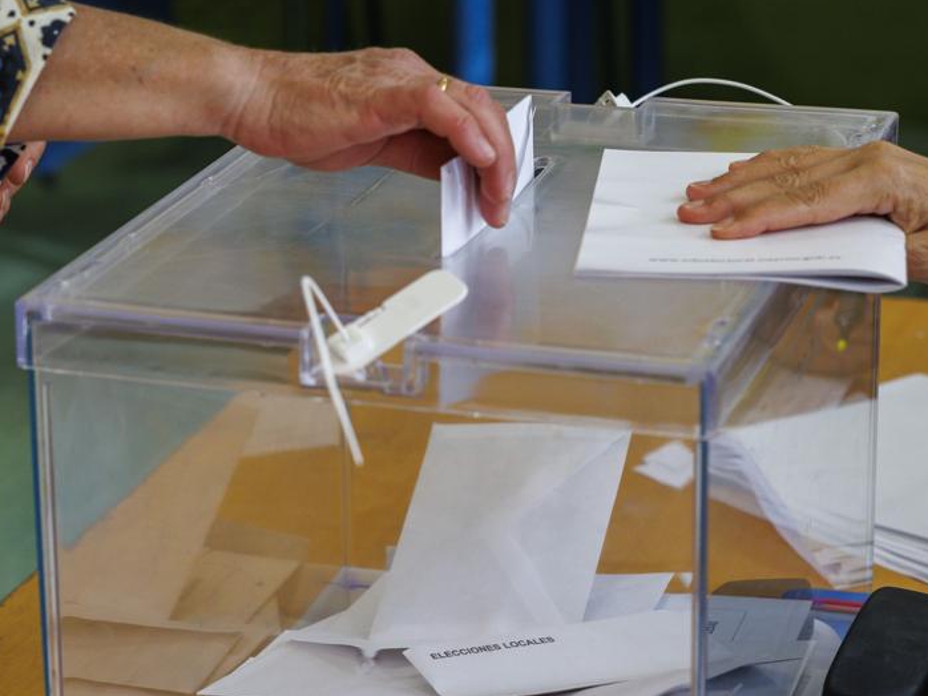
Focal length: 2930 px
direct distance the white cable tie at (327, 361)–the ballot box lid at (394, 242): 0.5ft.
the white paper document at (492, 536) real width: 0.4ft.
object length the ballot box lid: 1.3ft.
